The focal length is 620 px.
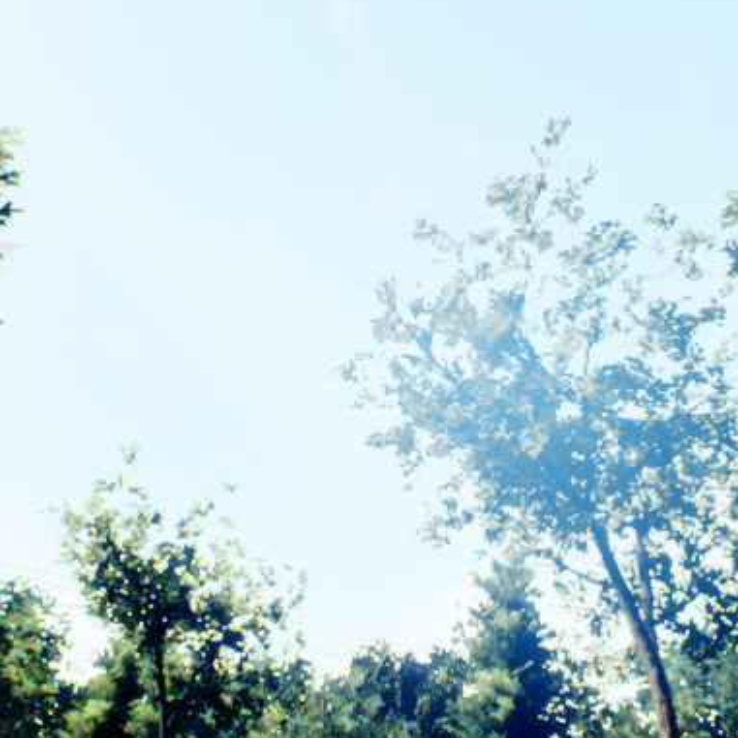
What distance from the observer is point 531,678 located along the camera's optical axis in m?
27.7

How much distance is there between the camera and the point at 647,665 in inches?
696

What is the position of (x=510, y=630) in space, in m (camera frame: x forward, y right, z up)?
(29.75, 7.11, -12.87)

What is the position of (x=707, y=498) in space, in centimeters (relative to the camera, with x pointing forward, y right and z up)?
(2640, 1538, -587)

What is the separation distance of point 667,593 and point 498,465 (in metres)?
7.15

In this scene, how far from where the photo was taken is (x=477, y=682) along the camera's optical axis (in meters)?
28.5

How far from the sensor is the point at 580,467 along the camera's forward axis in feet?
70.7

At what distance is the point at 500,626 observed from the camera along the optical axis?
29.8m

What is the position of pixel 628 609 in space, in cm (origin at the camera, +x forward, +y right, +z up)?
(1845, 815, -748)

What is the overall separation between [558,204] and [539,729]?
76.3ft

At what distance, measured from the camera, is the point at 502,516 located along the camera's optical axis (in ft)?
85.6

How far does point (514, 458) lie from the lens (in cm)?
2193

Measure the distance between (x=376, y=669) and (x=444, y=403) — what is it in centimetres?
6215

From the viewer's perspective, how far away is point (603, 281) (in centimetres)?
1890

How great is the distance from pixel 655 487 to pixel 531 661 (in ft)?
36.5

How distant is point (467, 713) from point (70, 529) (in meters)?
29.5

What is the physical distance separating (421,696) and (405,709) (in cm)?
226

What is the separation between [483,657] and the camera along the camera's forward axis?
30.5 metres
